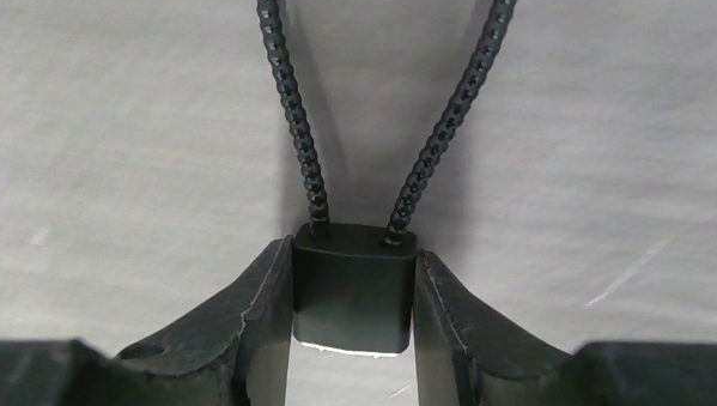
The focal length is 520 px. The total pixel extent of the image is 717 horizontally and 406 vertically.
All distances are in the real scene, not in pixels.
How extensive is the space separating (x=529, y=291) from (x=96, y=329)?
0.473ft

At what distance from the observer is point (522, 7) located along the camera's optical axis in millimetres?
123

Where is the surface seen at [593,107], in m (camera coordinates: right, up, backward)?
(0.060, 0.025, -0.131)

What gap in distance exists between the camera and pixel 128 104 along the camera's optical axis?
0.467ft

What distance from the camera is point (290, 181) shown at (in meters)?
0.148

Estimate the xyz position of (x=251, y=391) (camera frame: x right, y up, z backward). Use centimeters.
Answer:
(-1.7, -3.0, -8.2)

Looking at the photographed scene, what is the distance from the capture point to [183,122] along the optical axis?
143mm

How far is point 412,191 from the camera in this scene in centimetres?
13.6

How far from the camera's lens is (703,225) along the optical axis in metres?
0.142

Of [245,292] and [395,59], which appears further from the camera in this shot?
[395,59]

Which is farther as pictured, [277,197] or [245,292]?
[277,197]

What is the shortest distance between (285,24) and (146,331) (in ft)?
0.370

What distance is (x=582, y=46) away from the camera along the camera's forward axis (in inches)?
4.91

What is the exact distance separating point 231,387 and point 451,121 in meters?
0.084

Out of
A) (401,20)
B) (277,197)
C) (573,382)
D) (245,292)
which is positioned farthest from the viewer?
(277,197)

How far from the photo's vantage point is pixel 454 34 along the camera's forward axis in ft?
0.416

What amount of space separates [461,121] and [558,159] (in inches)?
1.20

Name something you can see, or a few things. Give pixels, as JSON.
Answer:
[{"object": "black cable lock", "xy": [353, 304]}]
